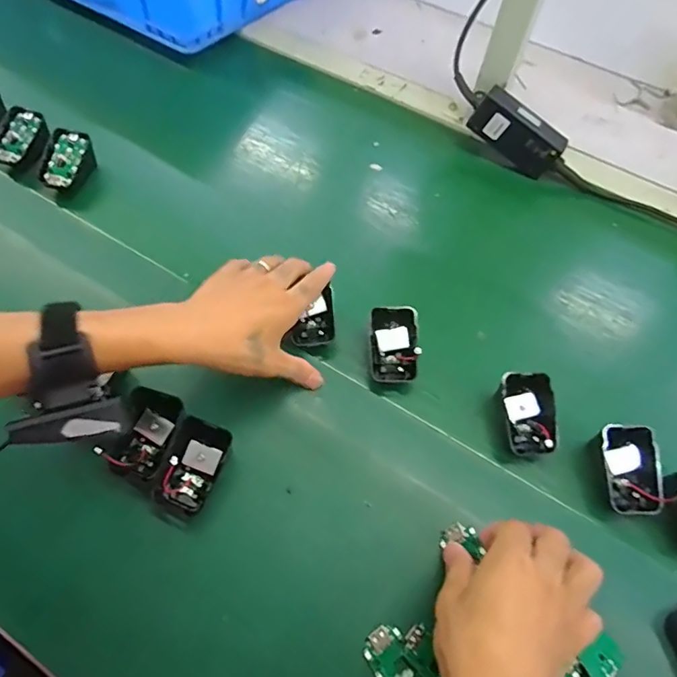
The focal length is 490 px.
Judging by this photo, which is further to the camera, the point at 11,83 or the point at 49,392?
the point at 11,83

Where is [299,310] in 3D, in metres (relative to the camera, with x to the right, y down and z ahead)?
(-0.033, -0.023, 0.409)

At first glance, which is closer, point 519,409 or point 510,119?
point 519,409

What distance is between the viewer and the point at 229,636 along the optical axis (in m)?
0.381

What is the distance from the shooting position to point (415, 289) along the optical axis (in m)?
0.716

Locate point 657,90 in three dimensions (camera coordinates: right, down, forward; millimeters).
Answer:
(488, -379, 750)

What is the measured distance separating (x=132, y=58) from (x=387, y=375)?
70.6 centimetres

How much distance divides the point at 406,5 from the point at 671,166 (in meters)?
0.512

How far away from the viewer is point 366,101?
69.8 centimetres

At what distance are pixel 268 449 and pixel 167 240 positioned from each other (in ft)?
1.714

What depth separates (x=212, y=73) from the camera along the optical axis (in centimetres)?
75.9

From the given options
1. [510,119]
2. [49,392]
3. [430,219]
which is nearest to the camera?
[49,392]

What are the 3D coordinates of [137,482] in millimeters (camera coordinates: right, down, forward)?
(-154, 111, 377)

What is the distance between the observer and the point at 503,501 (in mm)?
417

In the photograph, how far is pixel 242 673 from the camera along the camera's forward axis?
0.370 m

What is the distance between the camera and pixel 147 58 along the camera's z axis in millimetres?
783

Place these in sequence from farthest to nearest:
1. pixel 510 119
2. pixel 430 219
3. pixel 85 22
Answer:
pixel 85 22, pixel 430 219, pixel 510 119

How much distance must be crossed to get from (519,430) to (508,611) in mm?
173

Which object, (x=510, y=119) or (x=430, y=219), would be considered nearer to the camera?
(x=510, y=119)

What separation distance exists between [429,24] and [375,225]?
383 mm

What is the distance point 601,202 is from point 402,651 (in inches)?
21.40

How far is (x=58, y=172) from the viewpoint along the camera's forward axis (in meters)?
0.542

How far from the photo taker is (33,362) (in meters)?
0.296
